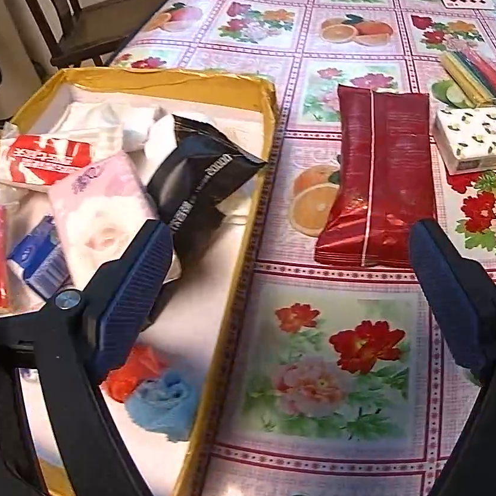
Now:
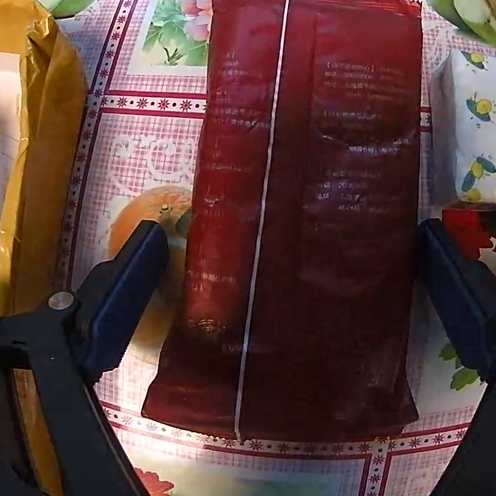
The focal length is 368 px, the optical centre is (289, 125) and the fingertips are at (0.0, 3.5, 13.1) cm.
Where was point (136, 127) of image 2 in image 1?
[304, 143]
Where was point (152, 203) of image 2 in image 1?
[316, 171]
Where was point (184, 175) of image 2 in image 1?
[330, 160]
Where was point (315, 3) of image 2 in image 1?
[384, 95]
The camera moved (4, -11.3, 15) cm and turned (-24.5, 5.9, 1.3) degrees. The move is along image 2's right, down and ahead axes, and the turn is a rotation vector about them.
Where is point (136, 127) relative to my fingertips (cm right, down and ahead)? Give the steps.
Same point in image 1: (304, 143)
Lens distortion: small
Without the rotation = (304, 143) rotated by (24.5, -5.9, -1.3) degrees = (264, -22)
Parallax in y = -22 - 127 = -149 px
Pixels from centre = -22 - 125 = -147 px
Depth = (focal length · move down - pixels from centre · move ahead) / parallax = (368 · (-11.3) - (-147) · 15) / (-149) = (-4158.4 - (-2205)) / (-149) = -1953.4 / (-149) = 13.1 cm
Right of the camera ≈ -5.8 cm
Down from the camera ≈ 0.1 cm
Offset = (right, down, depth) - fingertips = (-5.8, 0.1, 13.1) - (0.0, 3.5, 13.1) = (-5.8, -3.4, 0.0) cm
Would closing now pinch that exact spot? no
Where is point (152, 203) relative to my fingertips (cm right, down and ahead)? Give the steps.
Same point in image 1: (316, 171)
Lens distortion: significant, but it mostly cancels in the depth
Without the rotation = (316, 171) rotated by (24.5, -5.9, -1.3) degrees = (277, 10)
Parallax in y = 10 - 203 = -193 px
Pixels from centre = 10 - 125 = -115 px
Depth = (focal length · move down - pixels from centre · move ahead) / parallax = (368 · (-11.3) - (-115) · 15) / (-193) = (-4158.4 - (-1725)) / (-193) = -2433.4 / (-193) = 12.6 cm
Right of the camera ≈ -5.0 cm
Down from the camera ≈ 2.9 cm
Offset = (right, down, depth) - fingertips = (-5.0, 2.9, 12.6) - (0.0, 3.5, 13.1) = (-5.0, -0.6, -0.5) cm
Would closing now pinch that exact spot? maybe
